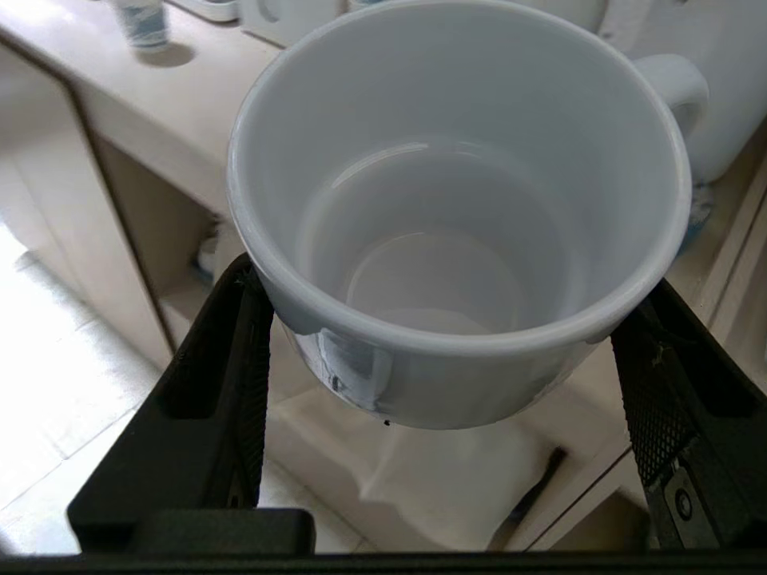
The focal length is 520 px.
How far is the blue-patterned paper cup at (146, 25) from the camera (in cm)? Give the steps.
Real size ≈ 6.0 cm
Edges: (121, 25), (167, 25)
Size in pixels = 167 - 121 = 46 px
Depth = focal length · real size / size in pixels = 520 · 6.0 / 46 = 67.8 cm
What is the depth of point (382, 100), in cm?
12.0
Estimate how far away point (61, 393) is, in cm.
135.4
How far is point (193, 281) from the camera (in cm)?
106.9
